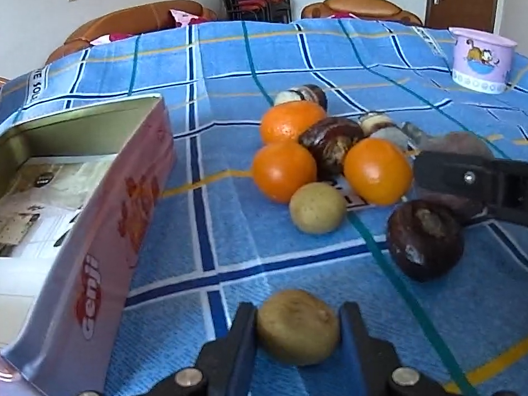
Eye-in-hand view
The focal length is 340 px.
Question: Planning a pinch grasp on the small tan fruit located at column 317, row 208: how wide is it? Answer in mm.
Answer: 28

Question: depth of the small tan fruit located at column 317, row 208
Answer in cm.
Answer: 15.9

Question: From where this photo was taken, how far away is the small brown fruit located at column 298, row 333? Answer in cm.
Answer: 10.2

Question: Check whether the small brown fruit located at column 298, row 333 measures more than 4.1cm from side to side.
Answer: no

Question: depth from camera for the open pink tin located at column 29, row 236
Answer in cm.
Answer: 16.2

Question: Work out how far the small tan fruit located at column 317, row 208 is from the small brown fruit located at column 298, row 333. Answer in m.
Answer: 0.071

